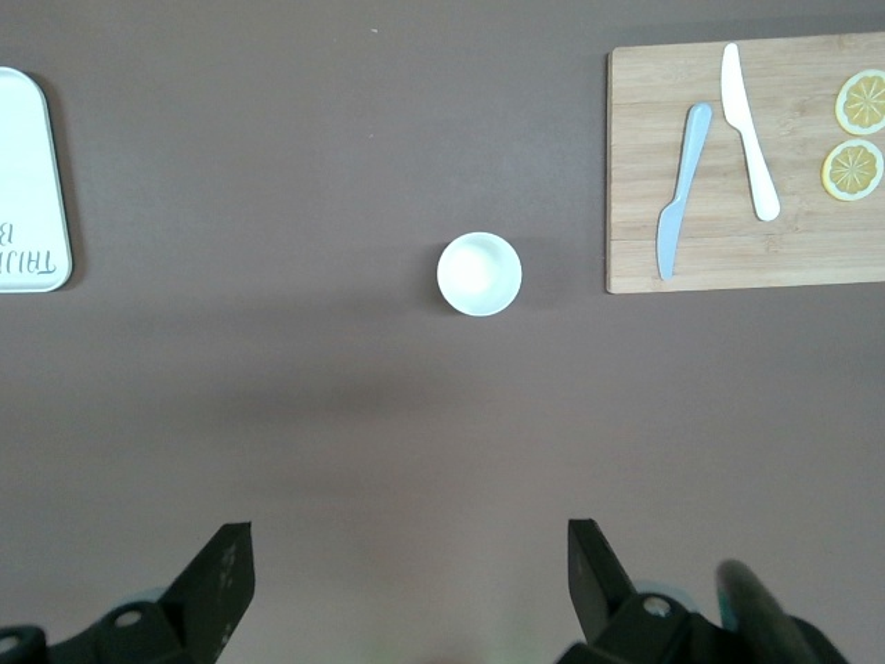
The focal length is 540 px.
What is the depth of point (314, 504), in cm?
61.9
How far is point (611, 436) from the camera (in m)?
0.602
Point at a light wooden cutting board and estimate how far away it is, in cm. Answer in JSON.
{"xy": [824, 241], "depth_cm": 55.0}
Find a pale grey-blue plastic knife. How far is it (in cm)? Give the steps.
Location: (701, 114)
Opposite edges: (659, 271), (701, 103)
Apparent size = √((701 - 659)² + (271 - 103)²) = 173 px
True size ≈ 16.9 cm
Distance = focal length × true size / apparent size = 540 × 16.9 / 173 = 52.8 cm
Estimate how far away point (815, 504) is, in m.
0.617
